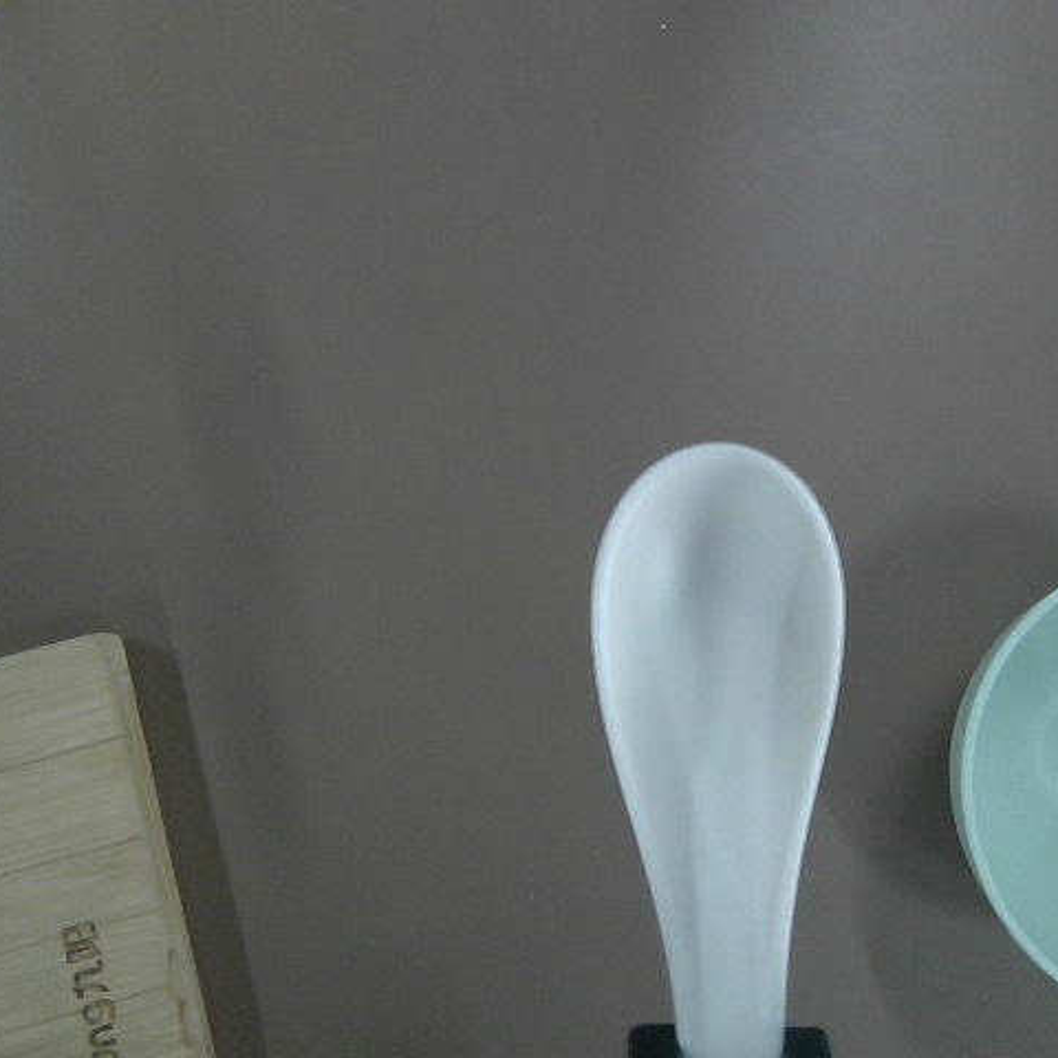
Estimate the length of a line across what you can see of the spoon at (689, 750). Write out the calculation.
Actual size ≈ 4.4 cm
Edge pixels: (611, 750), (823, 750)
Apparent size = 823 − 611 = 212 px
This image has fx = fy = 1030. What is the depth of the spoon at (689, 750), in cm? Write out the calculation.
Distance from the camera = focal length × actual size / apparent size = 1030 × 4.4 / 212 = 21.4 cm
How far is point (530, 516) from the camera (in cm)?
34.4
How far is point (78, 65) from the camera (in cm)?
35.2
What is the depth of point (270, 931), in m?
0.322
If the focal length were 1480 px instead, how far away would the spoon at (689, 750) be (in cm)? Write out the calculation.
Distance from the camera = focal length × actual size / apparent size = 1480 × 4.4 / 212 = 30.7 cm
